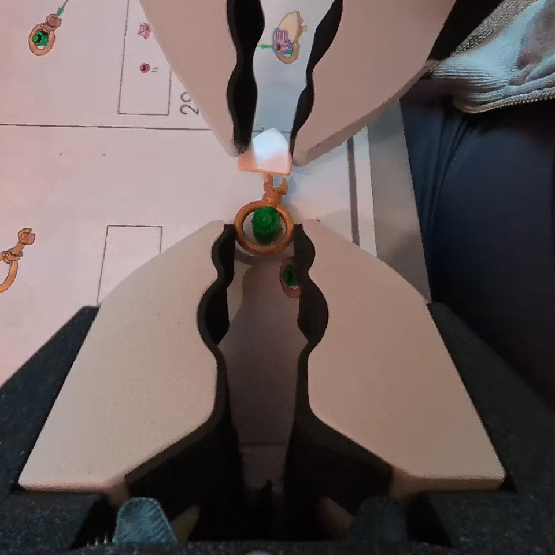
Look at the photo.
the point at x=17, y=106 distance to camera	6 in
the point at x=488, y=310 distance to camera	8 in
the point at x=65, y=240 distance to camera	6 in
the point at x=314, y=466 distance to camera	3 in
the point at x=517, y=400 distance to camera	3 in
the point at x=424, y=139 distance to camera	11 in
